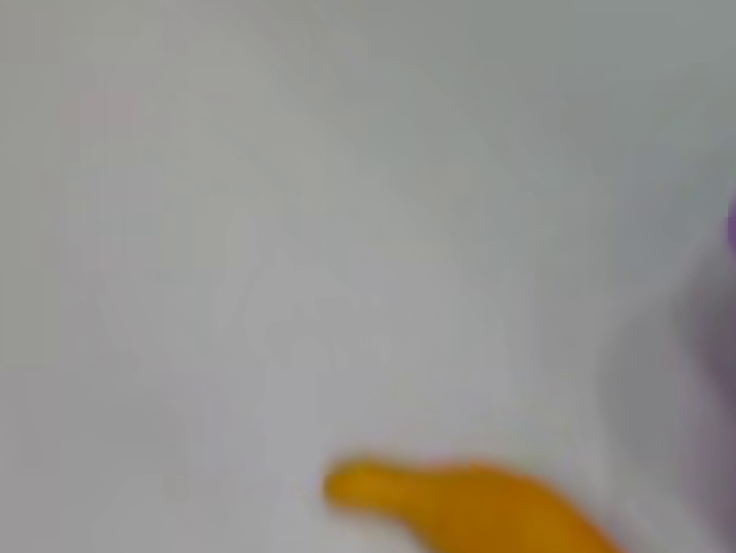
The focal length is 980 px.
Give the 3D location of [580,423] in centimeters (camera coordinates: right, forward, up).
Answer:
(5.9, 27.6, -4.1)

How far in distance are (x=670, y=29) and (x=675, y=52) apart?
0.039 feet

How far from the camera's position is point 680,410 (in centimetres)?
27.6

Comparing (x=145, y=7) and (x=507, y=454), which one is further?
(x=145, y=7)

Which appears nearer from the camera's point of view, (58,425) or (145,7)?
(58,425)

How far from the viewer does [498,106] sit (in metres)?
0.343

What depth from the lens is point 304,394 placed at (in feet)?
0.935

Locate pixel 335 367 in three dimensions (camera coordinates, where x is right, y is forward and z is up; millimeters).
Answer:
(-10, 290, -27)

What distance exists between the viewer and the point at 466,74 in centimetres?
35.3

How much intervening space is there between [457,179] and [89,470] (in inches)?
5.79

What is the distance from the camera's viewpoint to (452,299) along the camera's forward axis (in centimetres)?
30.1

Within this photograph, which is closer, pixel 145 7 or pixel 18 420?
pixel 18 420

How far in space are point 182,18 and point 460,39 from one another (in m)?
0.111

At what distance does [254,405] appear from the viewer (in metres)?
0.284

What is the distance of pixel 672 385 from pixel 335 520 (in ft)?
0.335

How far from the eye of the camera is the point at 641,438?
0.272 m

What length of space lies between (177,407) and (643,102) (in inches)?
7.44

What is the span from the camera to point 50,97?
1.208 feet

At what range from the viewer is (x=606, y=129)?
335mm

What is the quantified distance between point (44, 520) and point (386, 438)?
0.095 meters

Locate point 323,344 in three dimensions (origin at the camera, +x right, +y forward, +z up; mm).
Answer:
(-13, 294, -21)
